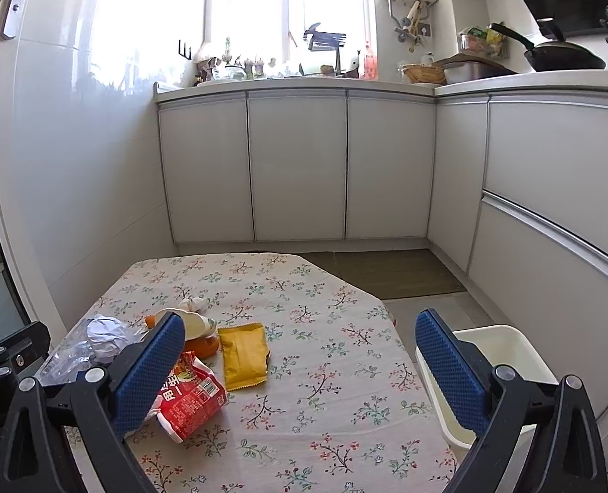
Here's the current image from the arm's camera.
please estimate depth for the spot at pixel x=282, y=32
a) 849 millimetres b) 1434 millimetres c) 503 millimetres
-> b)
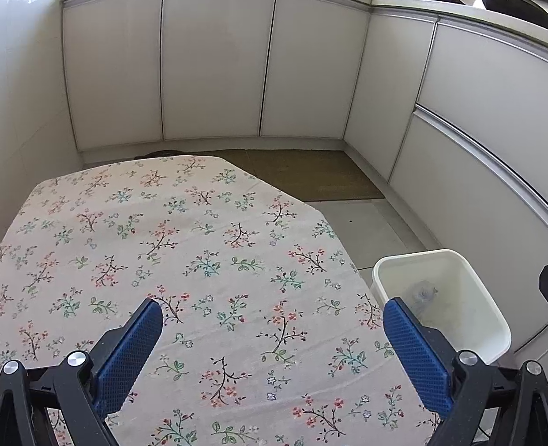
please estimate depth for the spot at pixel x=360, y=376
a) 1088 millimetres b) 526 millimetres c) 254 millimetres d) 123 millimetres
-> c)
